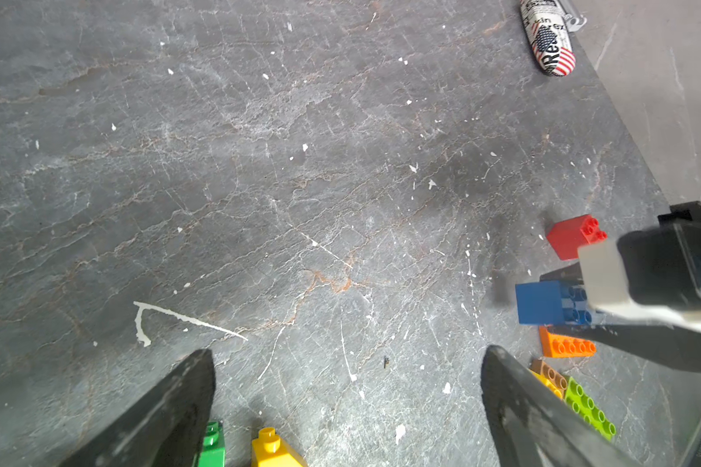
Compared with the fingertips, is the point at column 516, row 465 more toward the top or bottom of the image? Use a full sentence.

The point at column 516, row 465 is nearer the bottom of the image than the fingertips.

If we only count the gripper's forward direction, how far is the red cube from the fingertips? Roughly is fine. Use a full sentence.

Along the gripper's pointing direction, the red cube lies ahead of the fingertips by 8 inches.

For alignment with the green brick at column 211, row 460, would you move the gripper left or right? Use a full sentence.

With the gripper as reference, the green brick at column 211, row 460 sits to the left.

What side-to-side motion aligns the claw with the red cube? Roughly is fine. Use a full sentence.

Measured sideways from the fingers, the position of the red cube is 10 inches right.

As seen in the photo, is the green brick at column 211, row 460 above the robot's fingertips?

No.

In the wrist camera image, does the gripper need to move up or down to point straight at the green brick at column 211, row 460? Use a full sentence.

Per the wrist feed, pointing the jaws at the green brick at column 211, row 460 needs a move down.

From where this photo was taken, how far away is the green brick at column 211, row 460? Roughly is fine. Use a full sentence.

The green brick at column 211, row 460 is at a depth of 6 inches.

